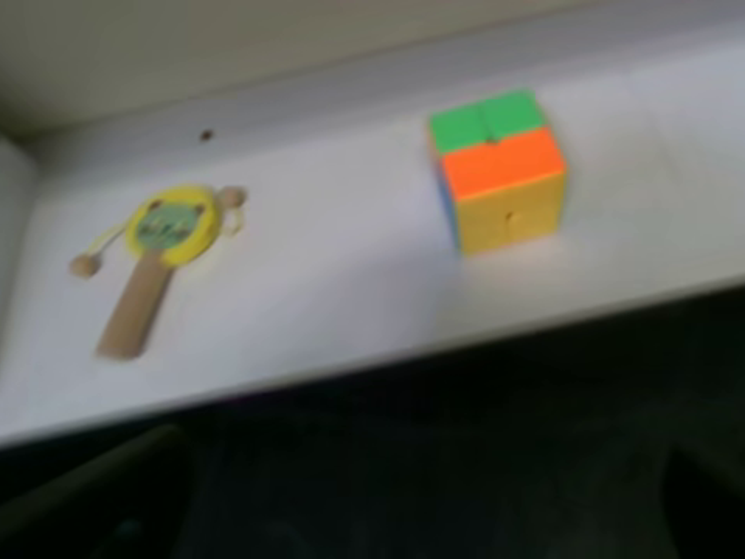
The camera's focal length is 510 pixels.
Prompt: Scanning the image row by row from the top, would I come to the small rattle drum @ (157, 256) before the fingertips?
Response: yes

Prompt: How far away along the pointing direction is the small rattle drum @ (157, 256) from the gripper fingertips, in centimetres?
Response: about 16.7 centimetres

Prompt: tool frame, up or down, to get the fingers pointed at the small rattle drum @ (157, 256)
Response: down

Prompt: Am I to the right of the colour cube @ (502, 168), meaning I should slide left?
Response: no

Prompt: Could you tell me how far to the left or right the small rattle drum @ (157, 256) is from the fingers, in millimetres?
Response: 149 millimetres left

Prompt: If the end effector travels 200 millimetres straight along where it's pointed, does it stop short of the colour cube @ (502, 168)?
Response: no

